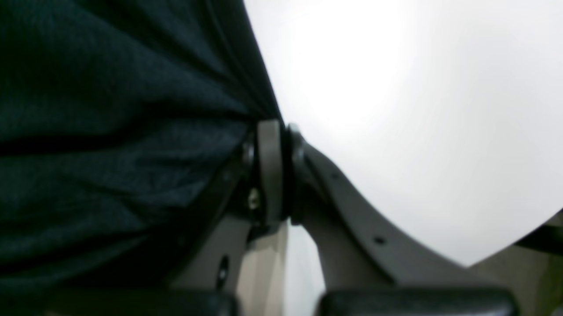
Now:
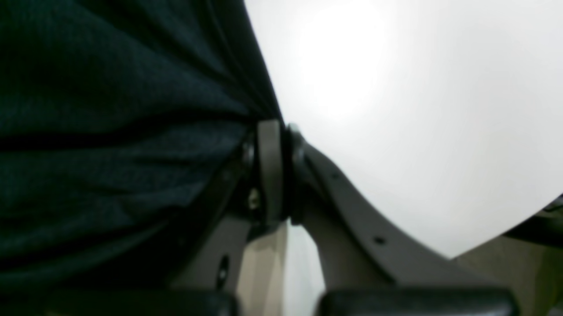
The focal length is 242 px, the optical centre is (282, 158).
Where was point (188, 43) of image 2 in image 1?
moved
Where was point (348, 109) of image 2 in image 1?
[356, 119]
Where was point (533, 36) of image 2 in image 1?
[541, 44]
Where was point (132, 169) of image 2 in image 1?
moved
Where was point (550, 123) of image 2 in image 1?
[559, 132]
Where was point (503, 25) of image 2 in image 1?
[511, 33]
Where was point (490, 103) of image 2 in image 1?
[498, 112]
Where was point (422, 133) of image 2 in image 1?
[430, 143]
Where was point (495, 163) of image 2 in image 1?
[503, 172]
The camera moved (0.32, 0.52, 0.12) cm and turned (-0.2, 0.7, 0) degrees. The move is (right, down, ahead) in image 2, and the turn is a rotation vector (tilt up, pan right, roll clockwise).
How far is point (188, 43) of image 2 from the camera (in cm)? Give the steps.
In image 1: it moved, so can't triangulate
Estimated depth ≈ 10.7 cm
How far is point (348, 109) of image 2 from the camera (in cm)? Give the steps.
In image 1: (356, 119)
Lens distortion: small
With the camera's turn undone = (356, 119) rotated by (0.2, -0.7, 0) degrees = (353, 118)
Disparity in y = 118 - 109 = 9 px, too small to triangulate
Estimated depth ≈ 13.2 cm
